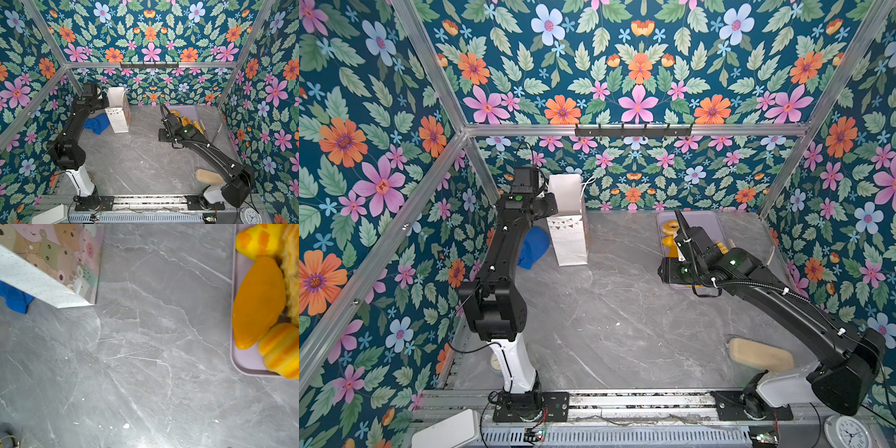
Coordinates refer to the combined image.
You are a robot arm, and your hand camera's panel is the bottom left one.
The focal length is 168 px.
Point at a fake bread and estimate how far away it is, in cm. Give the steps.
Location: (259, 302)
Edge pixels: (237, 293), (278, 316)
Size in the image = √((278 − 237)² + (316 − 293)²) = 47 px
True size ≈ 6.7 cm
Distance from the camera = focal length × true size ÷ size in the image = 168 × 6.7 ÷ 47 = 23.9 cm
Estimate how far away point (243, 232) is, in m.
0.279
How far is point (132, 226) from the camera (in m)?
0.383
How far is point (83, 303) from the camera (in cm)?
38.4
